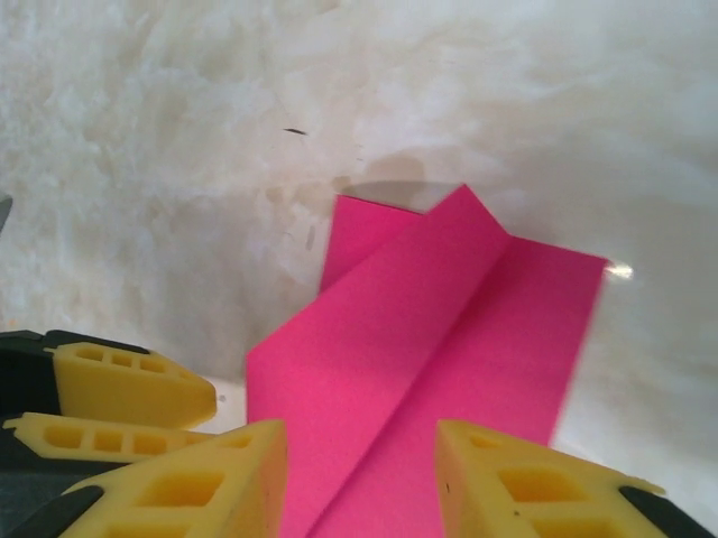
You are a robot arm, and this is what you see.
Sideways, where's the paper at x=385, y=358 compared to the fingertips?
right: 0.8 cm
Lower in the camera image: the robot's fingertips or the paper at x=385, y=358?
the robot's fingertips
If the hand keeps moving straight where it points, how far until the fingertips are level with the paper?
4.5 cm
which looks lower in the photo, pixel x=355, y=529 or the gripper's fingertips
pixel x=355, y=529
